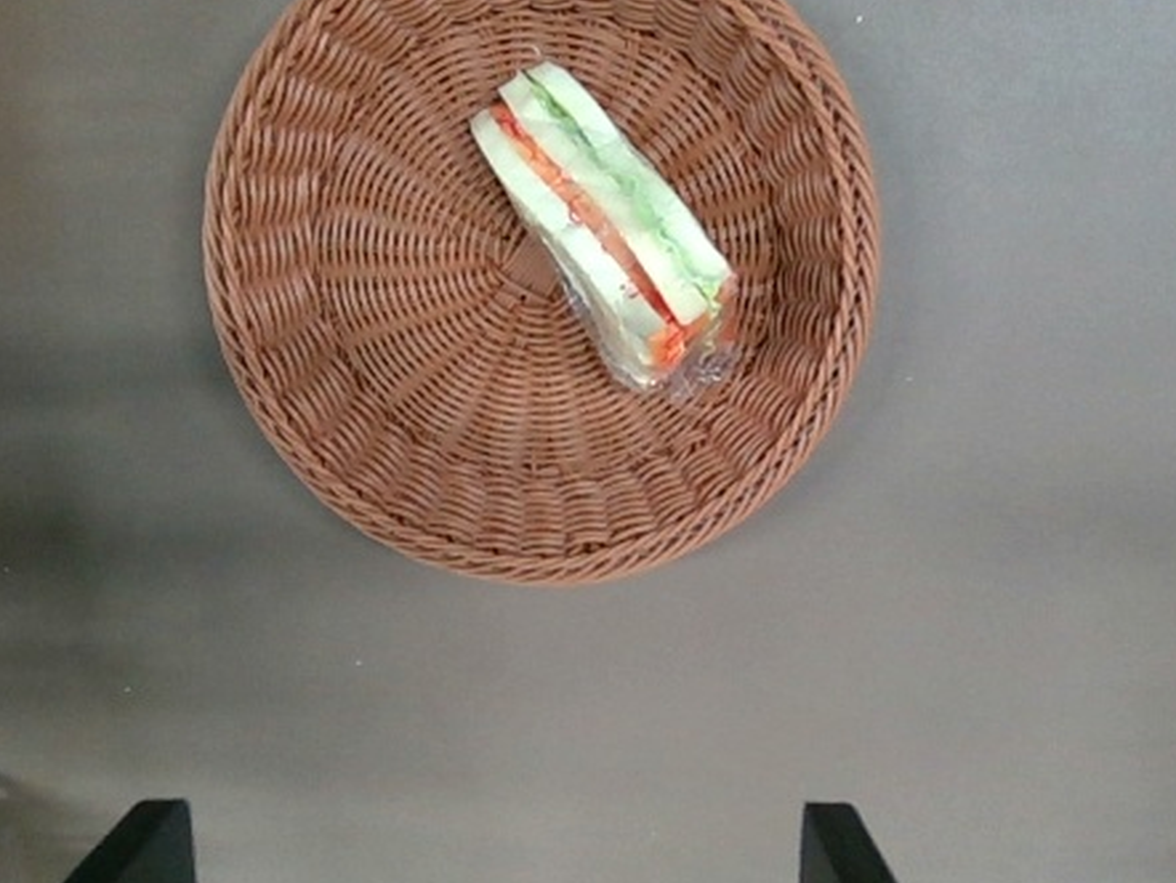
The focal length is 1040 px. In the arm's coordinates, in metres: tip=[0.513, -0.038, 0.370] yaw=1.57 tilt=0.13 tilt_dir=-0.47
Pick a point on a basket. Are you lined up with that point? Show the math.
Basket: pixel (411, 360)
Spot straight below the gripper: (593, 393)
Error right in the image ≈ -0.089 m
Error up in the image ≈ 0.017 m
Image right, in the arm's axes = (cos(yaw), sin(yaw)) = (cos(1.57), sin(1.57)) = (0.001, 1.000)
Image up, in the arm's axes = (-sin(yaw), cos(yaw)) = (-1.000, 0.001)
Move = error right · image right + error up · image up = -0.089 · (0.001, 1.000) + 0.017 · (-1.000, 0.001) = (-0.017, -0.089) m
Goal = tip + move = (0.513, -0.038) + (-0.017, -0.089) = (0.496, -0.127) m
Distance to move = √((-0.017)² + (-0.089)²) = 0.091 m
Lined up (within 0.02 m)? 0.091 ≥ 0.02, so no
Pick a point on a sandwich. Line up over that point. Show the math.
Sandwich: pixel (647, 280)
Spot straight below the gripper: (593, 393)
Error right in the image ≈ 0.025 m
Error up in the image ≈ 0.062 m
Image right, in the arm's axes = (cos(yaw), sin(yaw)) = (cos(1.57), sin(1.57)) = (0.001, 1.000)
Image up, in the arm's axes = (-sin(yaw), cos(yaw)) = (-1.000, 0.001)
Move = error right · image right + error up · image up = 0.025 · (0.001, 1.000) + 0.062 · (-1.000, 0.001) = (-0.062, 0.025) m
Goal = tip + move = (0.513, -0.038) + (-0.062, 0.025) = (0.451, -0.013) m
Distance to move = √((-0.062)² + 0.025²) = 0.067 m
Lined up before the move (within 0.02 m)? 0.067 ≥ 0.02, so no
